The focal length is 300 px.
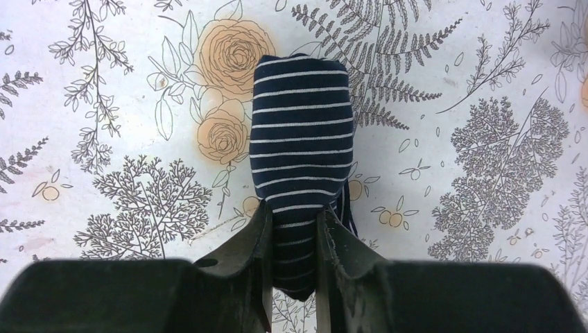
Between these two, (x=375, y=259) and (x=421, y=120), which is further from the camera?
(x=421, y=120)

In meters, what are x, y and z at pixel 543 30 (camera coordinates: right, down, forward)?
(0.153, -0.086, 0.184)

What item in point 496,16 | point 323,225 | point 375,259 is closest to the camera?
point 375,259

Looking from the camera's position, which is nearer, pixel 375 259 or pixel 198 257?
pixel 375 259

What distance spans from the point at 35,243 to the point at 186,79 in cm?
11.6

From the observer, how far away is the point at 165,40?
0.145 metres

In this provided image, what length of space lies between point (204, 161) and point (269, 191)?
53 mm

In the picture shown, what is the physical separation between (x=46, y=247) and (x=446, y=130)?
236 mm

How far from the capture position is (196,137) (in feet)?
0.519

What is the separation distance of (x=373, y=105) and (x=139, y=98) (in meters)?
0.125

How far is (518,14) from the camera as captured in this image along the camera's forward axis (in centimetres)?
17.8

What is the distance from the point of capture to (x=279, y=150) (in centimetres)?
12.5

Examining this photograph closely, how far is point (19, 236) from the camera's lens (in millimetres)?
152

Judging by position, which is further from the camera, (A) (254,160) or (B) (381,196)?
(B) (381,196)

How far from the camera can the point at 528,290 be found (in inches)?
1.24

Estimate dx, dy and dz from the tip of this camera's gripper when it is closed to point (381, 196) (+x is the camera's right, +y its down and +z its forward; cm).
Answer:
(5.3, -0.2, 3.7)

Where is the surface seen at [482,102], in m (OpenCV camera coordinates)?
(0.117, -0.042, 0.187)

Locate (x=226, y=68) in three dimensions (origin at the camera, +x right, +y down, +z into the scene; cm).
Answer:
(-3.6, -5.2, 15.3)

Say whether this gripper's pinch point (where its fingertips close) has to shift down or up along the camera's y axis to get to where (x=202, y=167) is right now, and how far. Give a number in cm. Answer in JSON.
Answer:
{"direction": "up", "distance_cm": 2.0}

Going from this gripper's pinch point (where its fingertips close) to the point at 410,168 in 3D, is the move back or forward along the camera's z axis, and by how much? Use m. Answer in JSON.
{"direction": "forward", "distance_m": 0.037}

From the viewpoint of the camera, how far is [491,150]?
195 mm

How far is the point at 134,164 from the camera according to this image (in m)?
0.155

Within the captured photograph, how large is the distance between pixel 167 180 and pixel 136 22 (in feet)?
0.257

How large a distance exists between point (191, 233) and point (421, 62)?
6.48 inches

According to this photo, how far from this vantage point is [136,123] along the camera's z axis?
0.495 ft

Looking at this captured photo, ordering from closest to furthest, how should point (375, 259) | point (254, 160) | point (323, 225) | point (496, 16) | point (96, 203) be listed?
point (375, 259) → point (323, 225) → point (254, 160) → point (96, 203) → point (496, 16)

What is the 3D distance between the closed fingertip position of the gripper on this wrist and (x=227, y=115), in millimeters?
60
